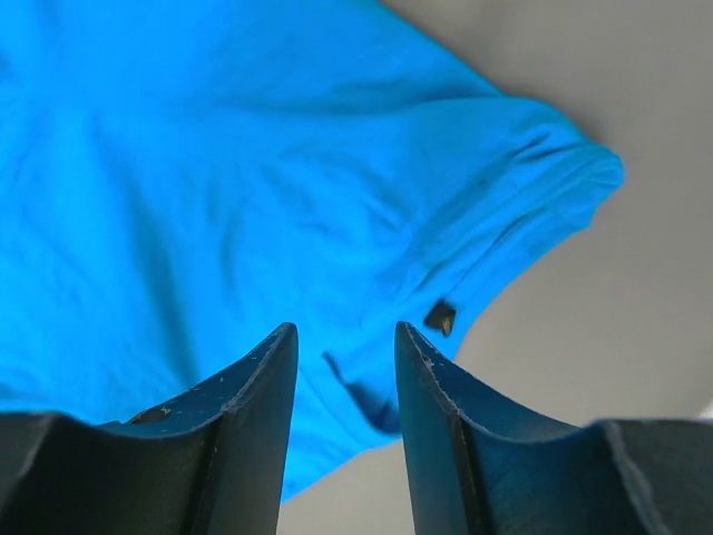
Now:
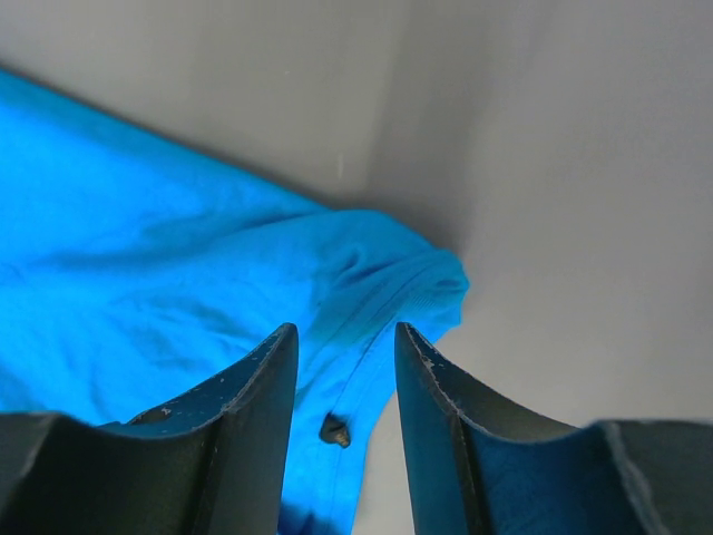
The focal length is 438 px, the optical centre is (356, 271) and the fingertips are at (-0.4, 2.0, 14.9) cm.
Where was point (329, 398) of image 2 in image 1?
[446, 285]
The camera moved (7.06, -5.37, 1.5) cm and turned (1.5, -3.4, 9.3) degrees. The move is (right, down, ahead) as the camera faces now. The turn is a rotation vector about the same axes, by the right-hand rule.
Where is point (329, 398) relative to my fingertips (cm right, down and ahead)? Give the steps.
Same point in image 1: (446, 285)
Lens distortion: small
Without the rotation = (446, 285) rotated by (-1.5, 3.4, -9.3) degrees = (475, 280)
Parallax in x = 475 − 329 = 146 px
Pixels from centre = 475 − 356 = 119 px
Depth = (focal length × move right − pixels from centre × move ahead) ÷ parallax = (438 × 7.06 − 119 × 1.5) ÷ 146 = (3092.28 − 178.5) ÷ 146 = 2913.78 ÷ 146 = 20.0 cm
Right of the camera = (x − centre x) × depth ÷ focal length = (329 − 356) × 20.0 ÷ 438 = -1.2 cm
Down from the camera = (y − centre y) × depth ÷ focal length = (398 − 271) × 20.0 ÷ 438 = 5.8 cm
From the fingertips = (right, down, depth) − fingertips = (-1.2, 5.8, 20.0) − (-0.4, 2.0, 14.9) = (-0.8, 3.8, 5.1) cm
Between the fingers? no
